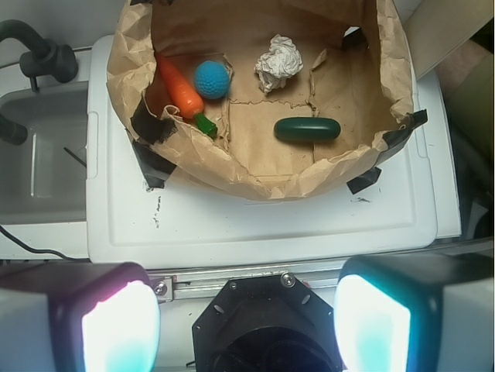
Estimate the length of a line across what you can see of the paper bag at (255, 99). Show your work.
True span ~ 23.6 cm
Edges: (111, 99), (411, 99)
Apparent span = 411 - 111 = 300 px
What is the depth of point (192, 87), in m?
0.299
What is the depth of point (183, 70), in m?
0.304
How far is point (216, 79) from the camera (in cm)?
26.7
